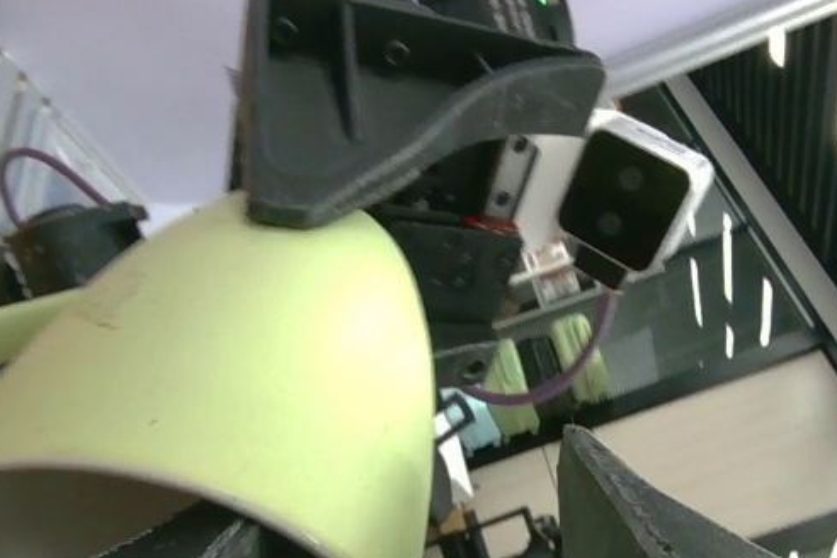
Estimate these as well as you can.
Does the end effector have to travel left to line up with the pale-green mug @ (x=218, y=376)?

Yep.

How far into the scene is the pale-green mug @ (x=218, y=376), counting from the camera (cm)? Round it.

The z-distance from the camera to the pale-green mug @ (x=218, y=376) is 11 cm.

